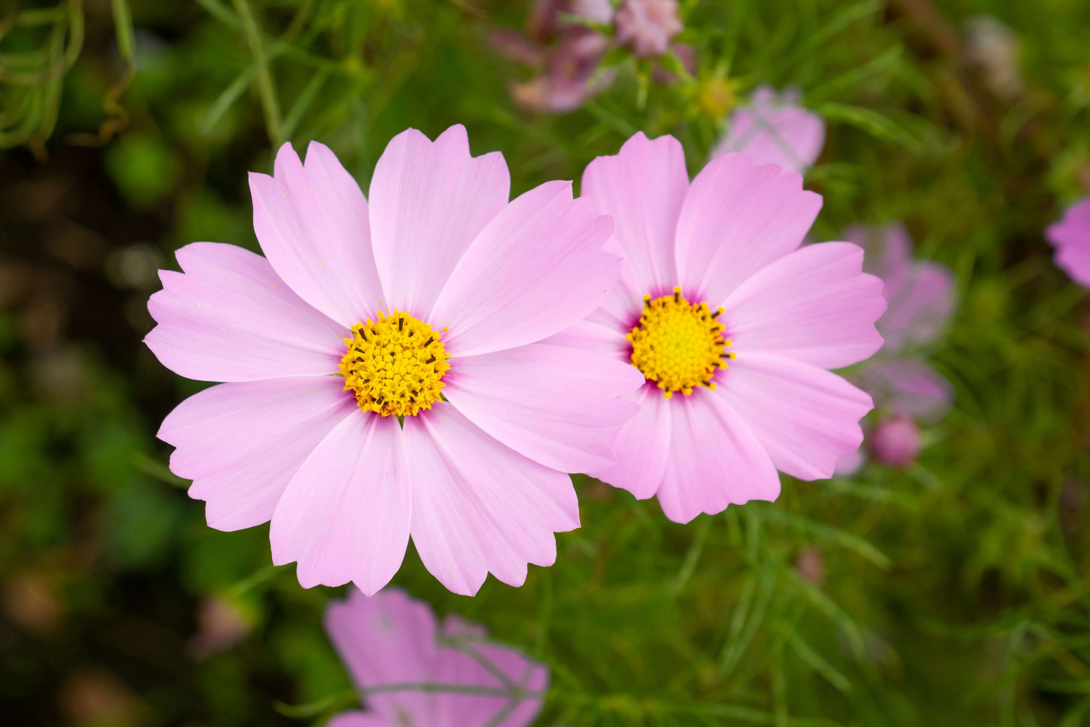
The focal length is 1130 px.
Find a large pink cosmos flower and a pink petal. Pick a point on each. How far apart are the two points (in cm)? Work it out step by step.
Large pink cosmos flower: pixel (394, 366), depth ≈ 17.6 cm
Pink petal: pixel (238, 321), depth ≈ 17.2 cm
Offset in the image plane ≈ 2.4 cm
Depth offset = 17.6 − 17.2 = 0.4 cm
Distance = √(offset in the image plane² + depth offset²) = √(2.4² + 0.4²) = 2.4 cm
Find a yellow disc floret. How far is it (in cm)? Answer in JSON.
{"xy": [395, 364], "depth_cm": 17.6}
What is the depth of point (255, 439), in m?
0.172
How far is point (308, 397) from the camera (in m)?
0.179
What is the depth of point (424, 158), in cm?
17.4
